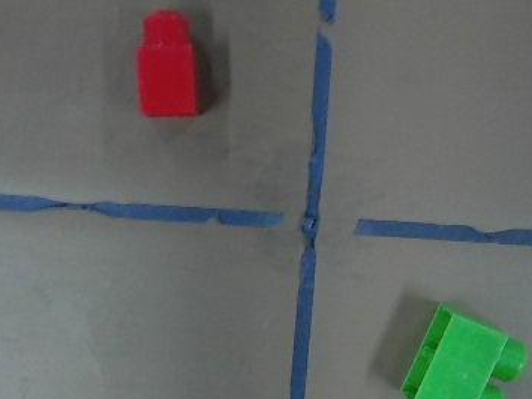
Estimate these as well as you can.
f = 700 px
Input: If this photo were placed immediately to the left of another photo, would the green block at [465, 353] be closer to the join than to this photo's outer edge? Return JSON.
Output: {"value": "yes"}
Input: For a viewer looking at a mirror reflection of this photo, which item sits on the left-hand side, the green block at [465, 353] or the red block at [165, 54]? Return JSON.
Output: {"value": "the green block"}
